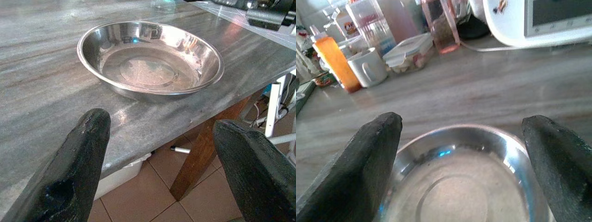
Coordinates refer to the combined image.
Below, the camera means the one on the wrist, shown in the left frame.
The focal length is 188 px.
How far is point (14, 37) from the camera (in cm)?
25.8
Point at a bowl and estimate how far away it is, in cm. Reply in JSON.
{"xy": [151, 60], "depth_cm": 25.3}
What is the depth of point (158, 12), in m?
0.41
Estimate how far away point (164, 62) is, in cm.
25.3
